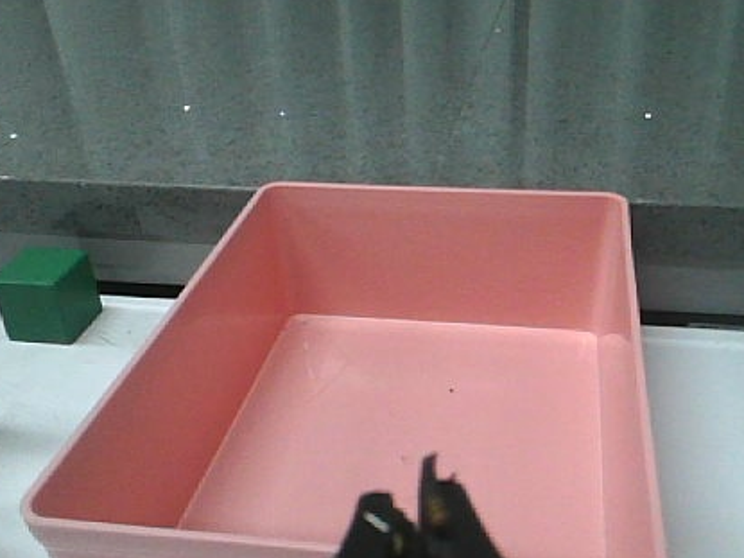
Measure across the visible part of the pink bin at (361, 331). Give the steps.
Real size ≈ 23.8 cm
Edges: (75, 438), (648, 430)
Size in the image = sqrt((648 - 75)^2 + (438 - 430)^2) = 573 px
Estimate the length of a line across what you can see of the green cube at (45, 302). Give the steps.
Real size ≈ 6.7 cm
Edges: (45, 248), (45, 341)
Size in the image = 341 - 248 = 93 px
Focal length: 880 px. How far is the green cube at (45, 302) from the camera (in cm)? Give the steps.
Depth = focal length * real size / size in the image = 880 * 6.7 / 93 = 63.4 cm
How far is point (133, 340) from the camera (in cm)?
62.2
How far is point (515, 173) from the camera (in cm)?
61.8
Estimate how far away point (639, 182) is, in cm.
59.5
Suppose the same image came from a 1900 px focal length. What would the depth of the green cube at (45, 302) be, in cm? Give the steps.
Depth = focal length * real size / size in the image = 1900 * 6.7 / 93 = 136.9 cm
